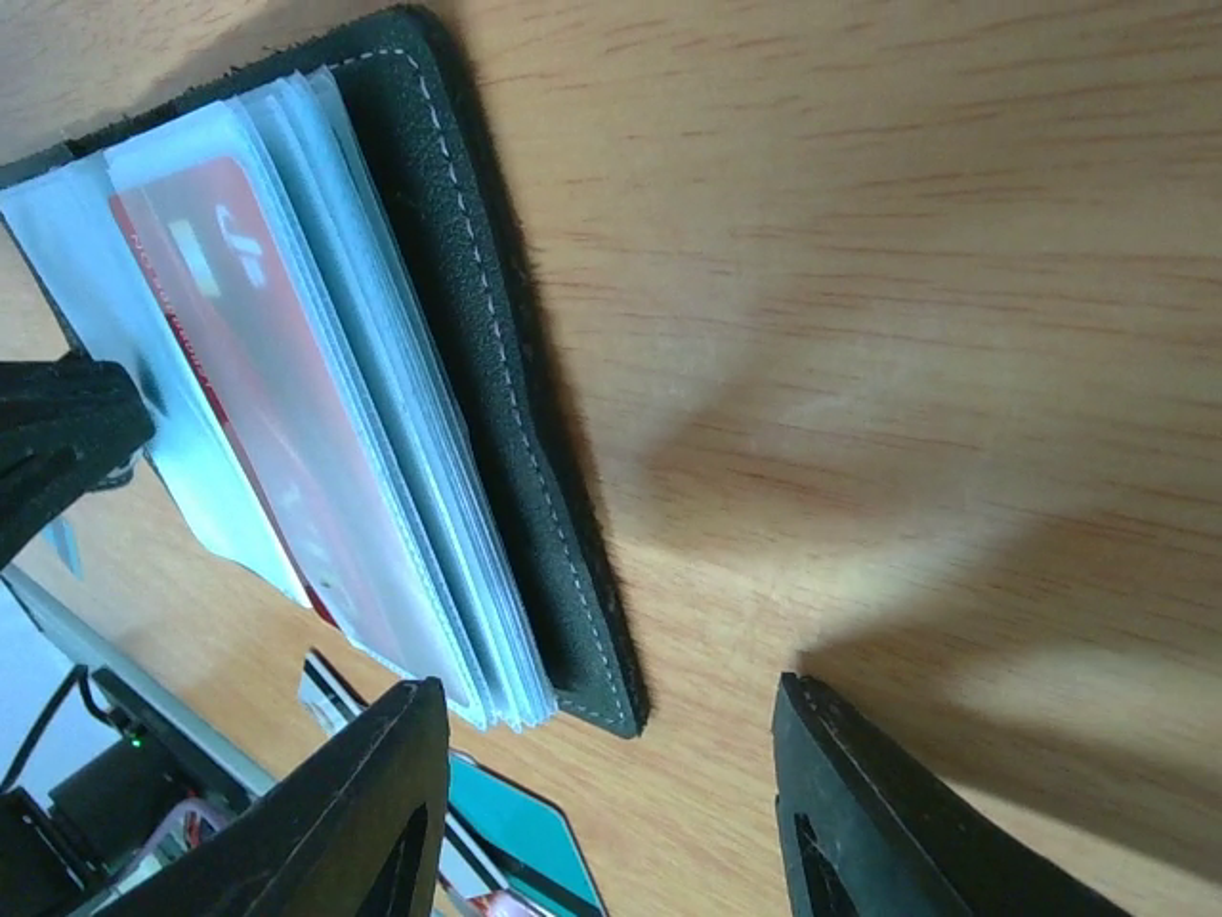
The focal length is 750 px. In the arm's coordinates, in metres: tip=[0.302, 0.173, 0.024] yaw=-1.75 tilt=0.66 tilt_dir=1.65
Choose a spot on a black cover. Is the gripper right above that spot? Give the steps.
Black cover: pixel (396, 65)
Going straight down, the gripper lands at: (678, 641)
Offset right in the image ≈ -0.035 m
Offset up in the image ≈ 0.072 m
Image right, in the arm's axes = (cos(yaw), sin(yaw)) = (cos(-1.75), sin(-1.75)) = (-0.178, -0.984)
Image up, in the arm's axes = (-sin(yaw), cos(yaw)) = (0.984, -0.178)
Move = offset right · image right + offset up · image up = -0.035 · (-0.178, -0.984) + 0.072 · (0.984, -0.178) = (0.077, 0.022) m
New position = tip + move = (0.302, 0.173) + (0.077, 0.022) = (0.379, 0.195) m
Distance to move = √(0.077² + 0.022²) = 0.080 m
Lined up (within 0.02 m)? 0.080 ≥ 0.02, so no
